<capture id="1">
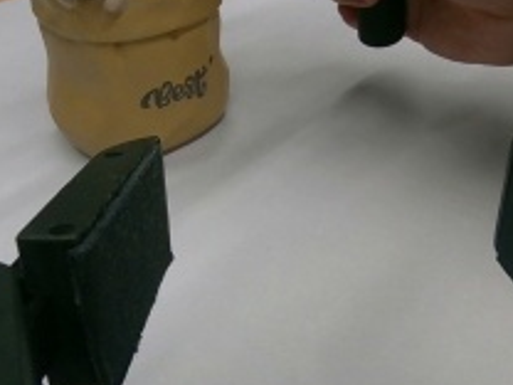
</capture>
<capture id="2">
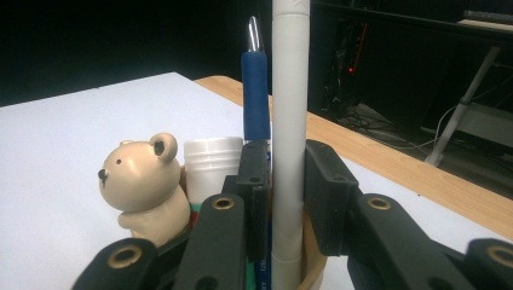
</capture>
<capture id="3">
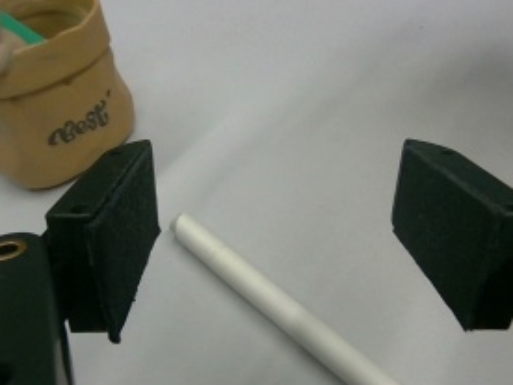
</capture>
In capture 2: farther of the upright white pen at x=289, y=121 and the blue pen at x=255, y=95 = The blue pen.
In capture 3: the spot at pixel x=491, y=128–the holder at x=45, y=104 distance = 244 mm.
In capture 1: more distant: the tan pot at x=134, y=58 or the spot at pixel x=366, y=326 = The tan pot at x=134, y=58.
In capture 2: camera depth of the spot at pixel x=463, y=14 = 1011 mm.
